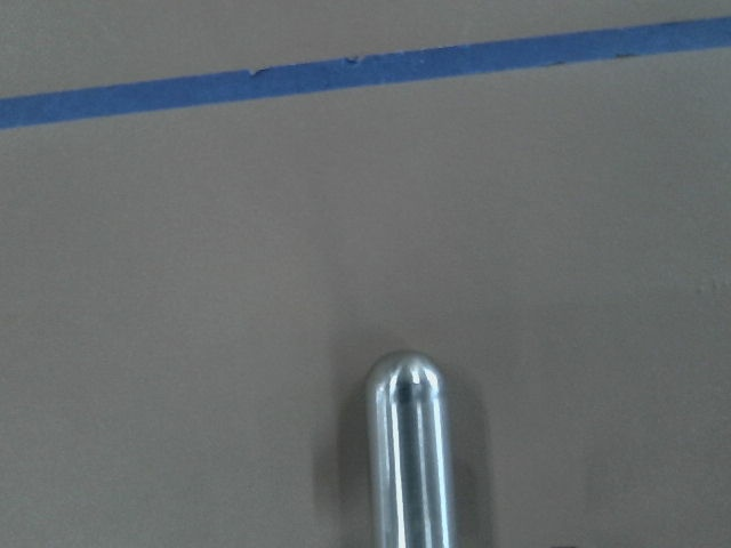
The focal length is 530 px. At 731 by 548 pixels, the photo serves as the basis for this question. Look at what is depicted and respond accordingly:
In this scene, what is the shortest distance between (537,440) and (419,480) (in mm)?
43

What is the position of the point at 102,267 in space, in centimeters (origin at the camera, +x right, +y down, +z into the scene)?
(-8.4, -0.3, 16.9)

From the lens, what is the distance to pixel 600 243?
0.560ft

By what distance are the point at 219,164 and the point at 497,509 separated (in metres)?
0.141

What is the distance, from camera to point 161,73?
17.1 centimetres

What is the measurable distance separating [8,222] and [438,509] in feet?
0.525

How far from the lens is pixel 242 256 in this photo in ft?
0.557

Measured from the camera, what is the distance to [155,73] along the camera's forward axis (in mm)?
171

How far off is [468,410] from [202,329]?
8.9 centimetres

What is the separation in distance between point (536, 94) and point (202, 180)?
11.1 centimetres

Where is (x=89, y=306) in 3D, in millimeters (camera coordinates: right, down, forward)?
(-88, 9, 169)

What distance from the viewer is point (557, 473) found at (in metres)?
0.169

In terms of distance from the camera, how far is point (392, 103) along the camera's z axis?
17.1cm

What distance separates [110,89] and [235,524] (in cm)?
14.5

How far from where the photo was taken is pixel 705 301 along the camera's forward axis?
17.1 cm

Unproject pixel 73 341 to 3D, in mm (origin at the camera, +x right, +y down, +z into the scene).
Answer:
(-93, 21, 169)

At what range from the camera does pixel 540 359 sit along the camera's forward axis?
17.0cm

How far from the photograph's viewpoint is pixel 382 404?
157 mm
